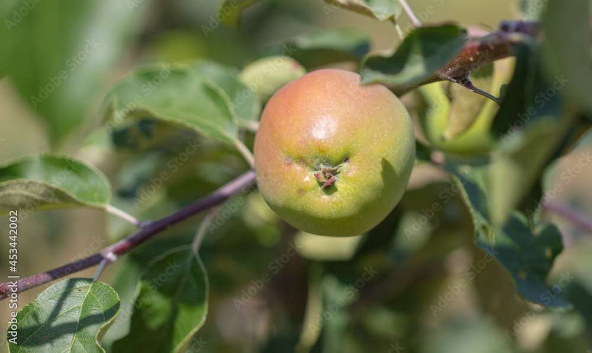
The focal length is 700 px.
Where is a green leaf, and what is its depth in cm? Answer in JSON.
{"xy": [512, 239], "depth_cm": 31.8}
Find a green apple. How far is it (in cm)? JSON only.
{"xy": [334, 153], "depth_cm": 26.4}
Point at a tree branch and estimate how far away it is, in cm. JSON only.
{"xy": [480, 53], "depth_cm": 24.7}
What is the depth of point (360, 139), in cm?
26.4
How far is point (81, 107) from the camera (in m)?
0.263
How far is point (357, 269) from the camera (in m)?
0.431
